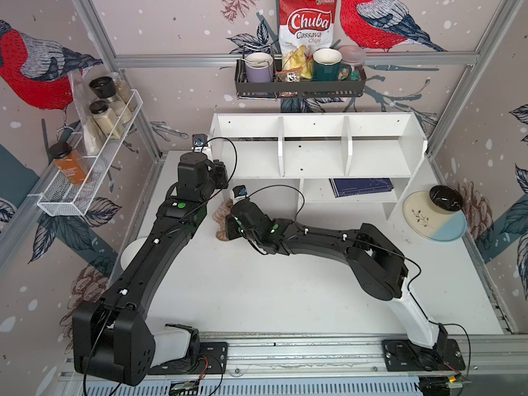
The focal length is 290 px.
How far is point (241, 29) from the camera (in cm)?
91.0
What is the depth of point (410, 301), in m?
0.582
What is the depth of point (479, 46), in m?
0.927
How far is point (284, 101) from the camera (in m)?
1.128
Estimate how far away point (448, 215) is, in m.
1.009
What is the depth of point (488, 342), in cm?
78.2
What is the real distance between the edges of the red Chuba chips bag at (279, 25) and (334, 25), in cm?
16.8
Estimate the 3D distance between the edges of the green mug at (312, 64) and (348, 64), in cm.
10.7
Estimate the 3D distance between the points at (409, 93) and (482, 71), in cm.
23.1
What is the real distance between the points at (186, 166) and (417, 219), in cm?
81.5
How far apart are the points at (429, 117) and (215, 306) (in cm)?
108.2
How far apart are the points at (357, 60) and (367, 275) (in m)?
0.617
